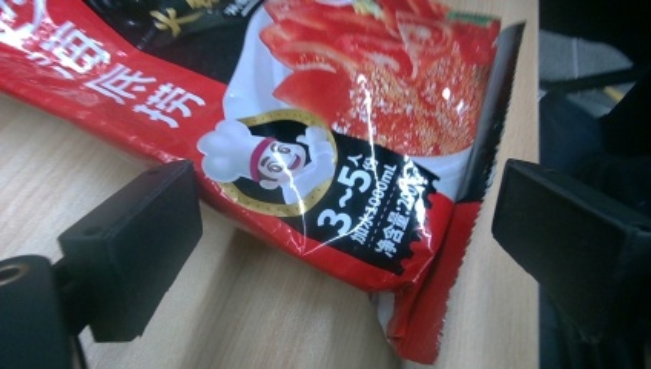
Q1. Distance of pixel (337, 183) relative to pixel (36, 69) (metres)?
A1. Roughly 0.102m.

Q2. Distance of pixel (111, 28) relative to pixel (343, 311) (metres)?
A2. Roughly 0.132m.

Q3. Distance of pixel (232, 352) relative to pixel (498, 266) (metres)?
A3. Roughly 0.107m.

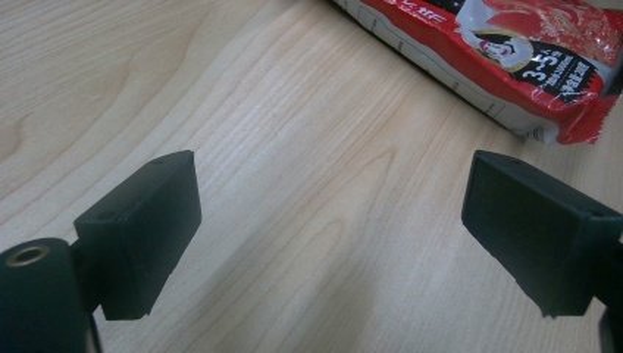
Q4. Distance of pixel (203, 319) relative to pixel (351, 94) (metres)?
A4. Roughly 0.130m.

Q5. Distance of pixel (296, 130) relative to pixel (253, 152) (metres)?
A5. Roughly 0.025m.

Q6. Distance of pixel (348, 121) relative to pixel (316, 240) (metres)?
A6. Roughly 0.068m.

